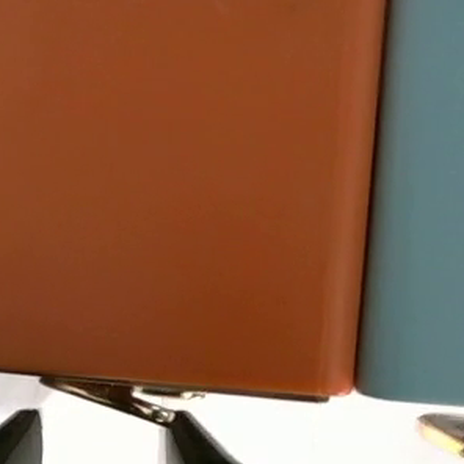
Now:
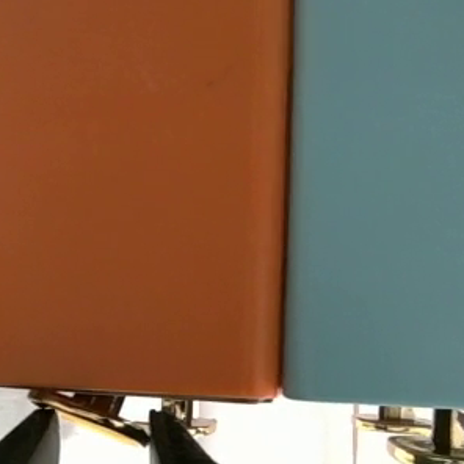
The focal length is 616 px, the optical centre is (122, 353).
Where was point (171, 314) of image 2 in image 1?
[232, 294]
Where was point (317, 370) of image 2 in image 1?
[402, 366]
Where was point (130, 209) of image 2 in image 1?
[186, 163]
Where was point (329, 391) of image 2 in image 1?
[415, 391]
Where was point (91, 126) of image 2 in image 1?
[139, 55]
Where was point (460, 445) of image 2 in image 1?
out of view
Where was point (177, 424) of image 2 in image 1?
moved
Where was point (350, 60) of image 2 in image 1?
out of view
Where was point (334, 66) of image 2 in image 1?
out of view
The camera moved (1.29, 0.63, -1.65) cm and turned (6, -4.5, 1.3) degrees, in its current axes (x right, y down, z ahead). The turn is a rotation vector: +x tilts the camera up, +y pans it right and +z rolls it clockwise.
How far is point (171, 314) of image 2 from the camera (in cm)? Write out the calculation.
Same point in image 1: (232, 294)
Lens distortion: small
Without the rotation = (232, 294) rotated by (-6, 4.5, -1.3) degrees = (281, 355)
Shift in x = 281 - 171 = 110 px
Pixels from centre = 281 - 122 = 159 px
Depth = (focal length * move right - pixels from centre * move ahead) / shift = (616 * 1.29 - 159 * (-1.65)) / 110 = (794.64 - (-262.35)) / 110 = 1056.99 / 110 = 9.6 cm
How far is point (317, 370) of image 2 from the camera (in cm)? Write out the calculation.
Same point in image 1: (402, 366)
Lens distortion: small
Without the rotation = (402, 366) rotated by (-6, 4.5, -1.3) degrees = (466, 426)
Shift in x = 466 - 317 = 149 px
Pixels from centre = 466 - 122 = 344 px
Depth = (focal length * move right - pixels from centre * move ahead) / shift = (616 * 1.29 - 344 * (-1.65)) / 149 = (794.64 - (-567.6)) / 149 = 1362.24 / 149 = 9.1 cm
